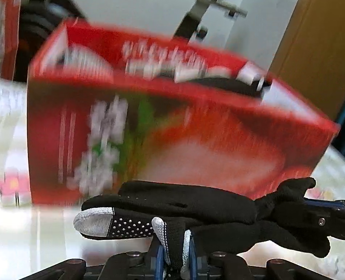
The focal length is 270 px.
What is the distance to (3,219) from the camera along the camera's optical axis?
19.7 cm

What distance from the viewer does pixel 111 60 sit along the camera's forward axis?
15.06 inches

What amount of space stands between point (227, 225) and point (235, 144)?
0.091 metres

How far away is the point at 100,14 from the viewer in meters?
1.162

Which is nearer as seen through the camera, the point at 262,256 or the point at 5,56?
the point at 262,256

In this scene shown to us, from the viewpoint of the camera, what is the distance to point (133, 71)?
400 millimetres

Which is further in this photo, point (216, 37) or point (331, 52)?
point (216, 37)

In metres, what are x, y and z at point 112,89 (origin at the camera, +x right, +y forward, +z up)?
(-0.041, 0.180, 0.036)

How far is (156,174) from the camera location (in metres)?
0.232

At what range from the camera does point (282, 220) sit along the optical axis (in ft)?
0.584

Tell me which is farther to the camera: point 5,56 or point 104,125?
point 5,56

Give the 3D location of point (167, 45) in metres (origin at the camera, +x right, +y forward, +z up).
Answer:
(-0.008, 0.393, 0.145)

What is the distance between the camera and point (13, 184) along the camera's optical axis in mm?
234

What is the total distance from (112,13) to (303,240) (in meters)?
1.261

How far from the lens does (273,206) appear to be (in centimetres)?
18.3

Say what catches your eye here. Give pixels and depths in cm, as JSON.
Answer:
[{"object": "black glove", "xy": [198, 208], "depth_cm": 16.2}, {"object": "strawberry box", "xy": [179, 136], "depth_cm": 21.6}]

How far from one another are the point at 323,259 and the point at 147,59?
363 millimetres

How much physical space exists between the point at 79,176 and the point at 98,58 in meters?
0.223
